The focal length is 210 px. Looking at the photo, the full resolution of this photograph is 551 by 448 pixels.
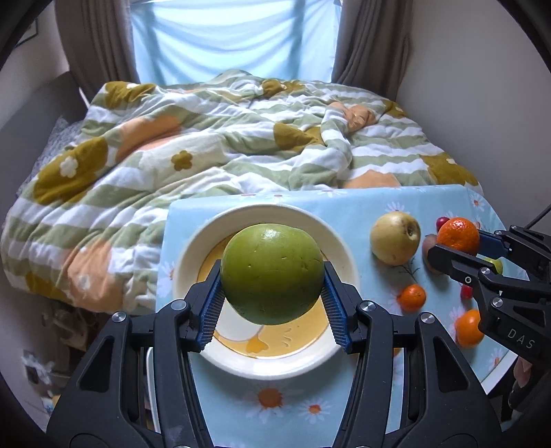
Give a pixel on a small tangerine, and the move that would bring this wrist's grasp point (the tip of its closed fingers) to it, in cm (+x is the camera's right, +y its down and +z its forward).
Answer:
(411, 298), offset (16.6, 7.1, 7.1)

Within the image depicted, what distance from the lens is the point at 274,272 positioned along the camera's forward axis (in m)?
0.081

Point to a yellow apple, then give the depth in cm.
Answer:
(395, 237), 22.1 cm

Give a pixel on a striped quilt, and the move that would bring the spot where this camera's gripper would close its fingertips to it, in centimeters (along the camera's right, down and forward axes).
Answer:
(214, 145), offset (-18.3, -23.3, 47.7)

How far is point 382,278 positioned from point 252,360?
18.9cm

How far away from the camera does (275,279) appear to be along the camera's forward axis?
0.263 feet

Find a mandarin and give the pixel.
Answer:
(458, 234)

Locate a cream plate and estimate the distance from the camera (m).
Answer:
[344, 255], 0.229 m

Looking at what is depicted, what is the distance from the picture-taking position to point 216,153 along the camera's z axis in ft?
1.995

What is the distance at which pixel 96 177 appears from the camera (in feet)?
1.713

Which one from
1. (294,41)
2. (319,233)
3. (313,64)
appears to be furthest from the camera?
(313,64)

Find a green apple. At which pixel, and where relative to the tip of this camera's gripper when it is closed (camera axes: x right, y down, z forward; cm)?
(271, 273), offset (-0.1, -1.0, -5.0)

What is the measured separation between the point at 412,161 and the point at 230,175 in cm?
61.5

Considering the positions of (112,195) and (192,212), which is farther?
(112,195)

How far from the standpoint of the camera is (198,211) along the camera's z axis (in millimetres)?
296

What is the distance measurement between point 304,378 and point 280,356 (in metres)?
0.040

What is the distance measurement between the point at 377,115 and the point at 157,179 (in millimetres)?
943

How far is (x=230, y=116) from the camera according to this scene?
72.7 cm

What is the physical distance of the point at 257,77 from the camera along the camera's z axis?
98.7 centimetres

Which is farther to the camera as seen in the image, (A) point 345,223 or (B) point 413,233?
(A) point 345,223

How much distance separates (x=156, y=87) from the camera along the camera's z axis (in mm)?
664

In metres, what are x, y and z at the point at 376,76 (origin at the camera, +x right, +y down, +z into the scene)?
(0.688, -0.900, 1.100)

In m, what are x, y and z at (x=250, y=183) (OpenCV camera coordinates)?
(-0.059, -0.069, 0.534)
